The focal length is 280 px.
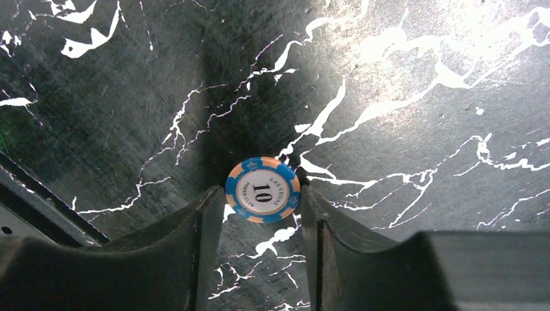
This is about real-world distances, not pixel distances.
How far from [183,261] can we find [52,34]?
117 millimetres

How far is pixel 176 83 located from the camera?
0.129m

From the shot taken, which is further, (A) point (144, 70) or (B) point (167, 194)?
(B) point (167, 194)

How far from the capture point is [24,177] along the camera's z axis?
154 mm

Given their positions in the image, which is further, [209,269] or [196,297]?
[209,269]

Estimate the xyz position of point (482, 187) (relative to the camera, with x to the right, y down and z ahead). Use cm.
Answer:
(11.0, 1.6, 14.8)

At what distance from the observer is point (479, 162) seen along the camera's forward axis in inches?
5.57

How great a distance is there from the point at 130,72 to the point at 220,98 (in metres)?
0.043

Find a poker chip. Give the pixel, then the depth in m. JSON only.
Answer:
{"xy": [263, 190], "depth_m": 0.145}

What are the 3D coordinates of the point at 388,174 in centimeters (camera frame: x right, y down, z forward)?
(5.9, 0.8, 14.6)

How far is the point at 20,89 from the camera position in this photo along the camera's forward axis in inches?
5.22

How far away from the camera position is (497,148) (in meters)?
0.138

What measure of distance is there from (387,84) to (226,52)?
7.3 centimetres

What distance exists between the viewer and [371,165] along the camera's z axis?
0.473ft

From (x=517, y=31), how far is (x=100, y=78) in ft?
0.600

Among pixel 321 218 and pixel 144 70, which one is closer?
pixel 321 218

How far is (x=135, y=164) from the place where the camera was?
14.8 cm

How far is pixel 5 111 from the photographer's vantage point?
13.7cm
